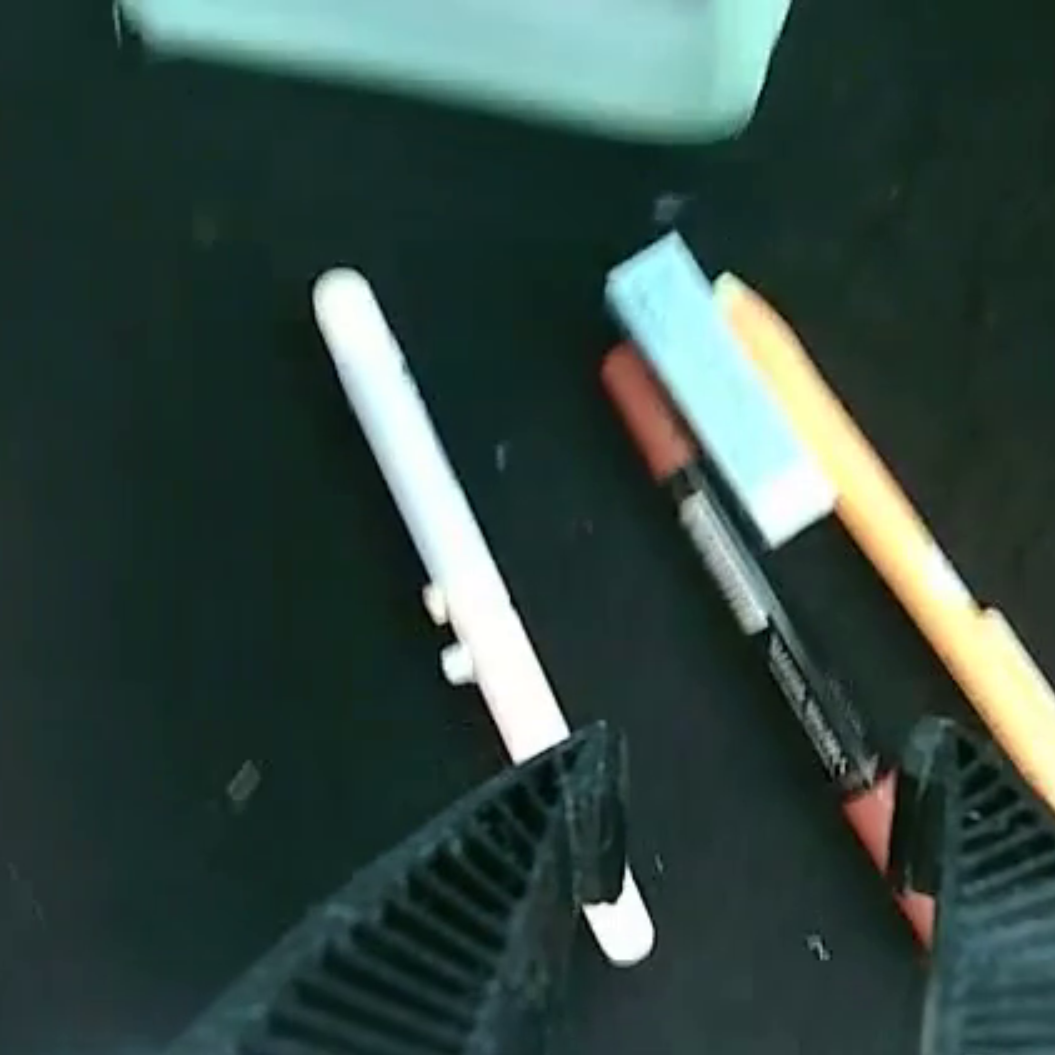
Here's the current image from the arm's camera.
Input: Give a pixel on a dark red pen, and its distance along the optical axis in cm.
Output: [761, 628], 24.8 cm
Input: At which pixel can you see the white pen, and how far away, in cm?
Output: [461, 576], 23.7 cm
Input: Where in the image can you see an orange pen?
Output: [923, 588]
